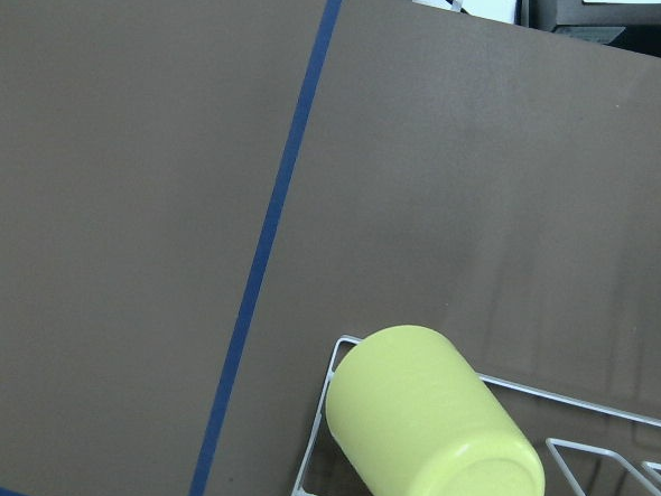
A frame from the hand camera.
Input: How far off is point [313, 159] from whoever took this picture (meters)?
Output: 0.353
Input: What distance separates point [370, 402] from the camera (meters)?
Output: 0.220
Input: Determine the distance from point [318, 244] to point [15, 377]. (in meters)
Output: 0.232
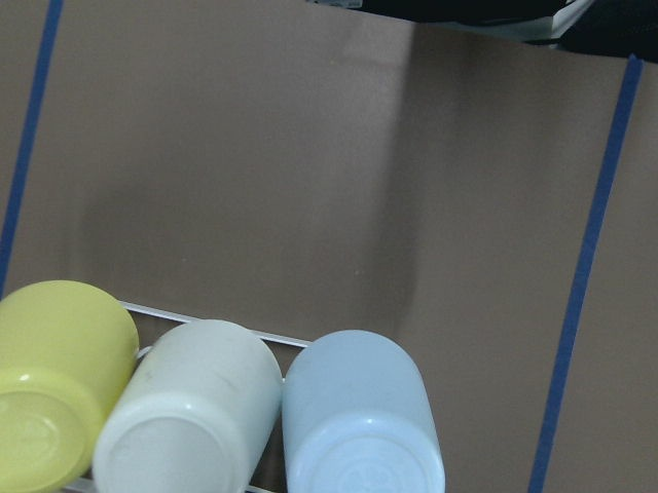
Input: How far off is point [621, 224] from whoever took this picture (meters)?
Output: 0.332
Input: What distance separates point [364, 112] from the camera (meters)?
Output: 0.340
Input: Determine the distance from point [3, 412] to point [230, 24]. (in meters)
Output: 0.283
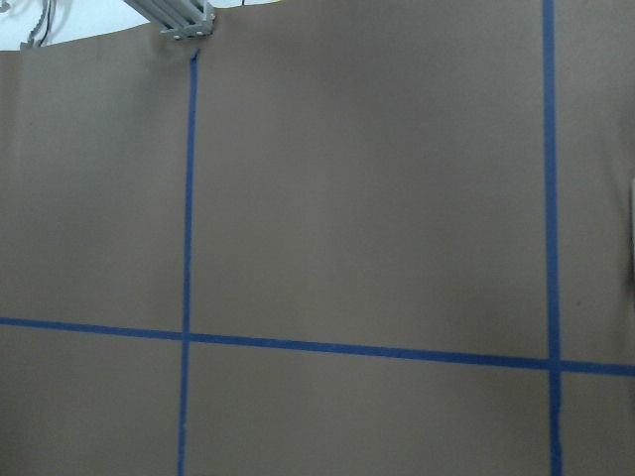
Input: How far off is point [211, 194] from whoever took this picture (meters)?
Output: 0.549
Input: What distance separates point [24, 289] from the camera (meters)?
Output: 0.639
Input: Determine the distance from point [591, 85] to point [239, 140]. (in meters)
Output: 0.367
